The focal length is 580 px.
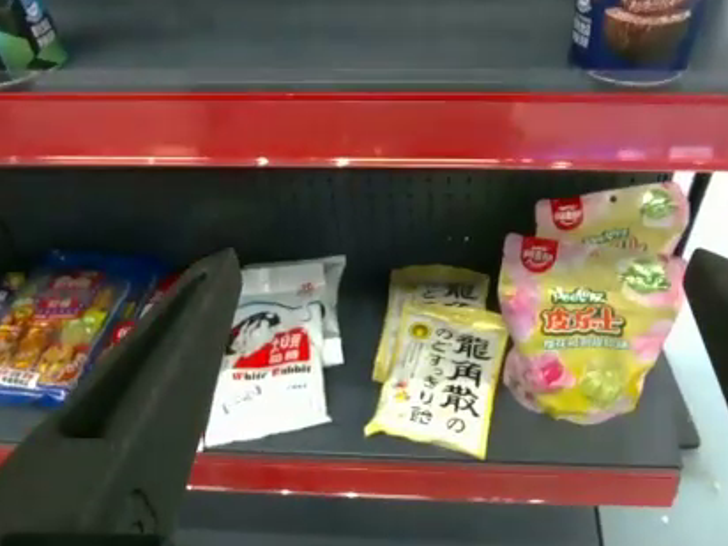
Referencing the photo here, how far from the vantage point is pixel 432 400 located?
634mm

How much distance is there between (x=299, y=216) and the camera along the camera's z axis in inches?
30.73

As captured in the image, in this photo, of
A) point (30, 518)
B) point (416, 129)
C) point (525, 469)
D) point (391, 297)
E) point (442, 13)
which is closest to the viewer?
point (30, 518)

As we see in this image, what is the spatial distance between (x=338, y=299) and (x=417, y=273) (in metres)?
0.11

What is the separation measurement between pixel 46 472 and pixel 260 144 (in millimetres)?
277

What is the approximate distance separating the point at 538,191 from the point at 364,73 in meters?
0.43

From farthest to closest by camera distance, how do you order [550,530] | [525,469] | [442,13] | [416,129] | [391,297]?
[550,530], [391,297], [525,469], [442,13], [416,129]

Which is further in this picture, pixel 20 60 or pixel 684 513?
pixel 684 513

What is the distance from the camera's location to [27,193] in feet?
2.67

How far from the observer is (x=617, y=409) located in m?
0.62

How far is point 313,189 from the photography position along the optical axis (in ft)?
2.45

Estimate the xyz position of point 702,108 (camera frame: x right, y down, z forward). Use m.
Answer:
(0.179, -0.087, 0.294)

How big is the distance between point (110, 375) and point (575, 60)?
0.31m

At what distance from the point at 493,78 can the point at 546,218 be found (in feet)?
1.00

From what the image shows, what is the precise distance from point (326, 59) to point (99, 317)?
55.6 centimetres

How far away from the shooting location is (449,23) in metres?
0.38

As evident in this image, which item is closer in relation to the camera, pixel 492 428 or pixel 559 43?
pixel 559 43

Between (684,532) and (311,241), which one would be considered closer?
(311,241)

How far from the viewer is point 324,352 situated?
0.69 metres

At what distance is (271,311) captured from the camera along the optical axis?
2.351 ft

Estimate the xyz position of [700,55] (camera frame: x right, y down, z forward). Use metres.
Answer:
(0.189, -0.122, 0.312)

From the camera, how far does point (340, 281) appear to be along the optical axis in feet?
2.65

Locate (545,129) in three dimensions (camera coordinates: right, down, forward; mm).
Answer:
(99, -77, 309)
